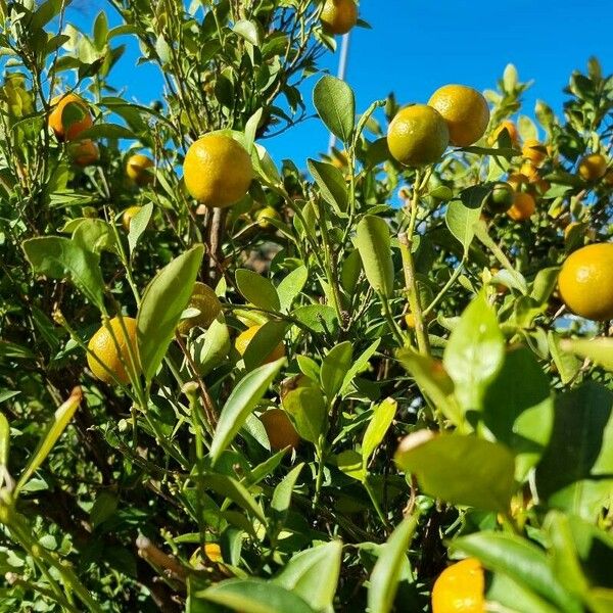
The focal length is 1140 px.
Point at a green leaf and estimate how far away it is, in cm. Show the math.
Position in the image: (164, 308)
Edge pixels: (143, 373), (195, 245)
Size in the image = √((195 - 143)² + (373 - 245)²) = 138 px
Actual size ≈ 5.5 cm
Depth = focal length × actual size / size in the image = 1140 × 5.5 / 138 = 45.4 cm
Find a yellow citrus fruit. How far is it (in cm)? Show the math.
Position in the image: (217, 171)
Edge pixels: (208, 134), (226, 205)
Size in the image = √((226 - 208)² + (205 - 134)²) = 73 px
Actual size ≈ 4.1 cm
Depth = focal length × actual size / size in the image = 1140 × 4.1 / 73 = 64.0 cm
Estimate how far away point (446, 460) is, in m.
0.369
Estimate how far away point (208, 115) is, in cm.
84.0
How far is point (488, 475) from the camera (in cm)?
37.8
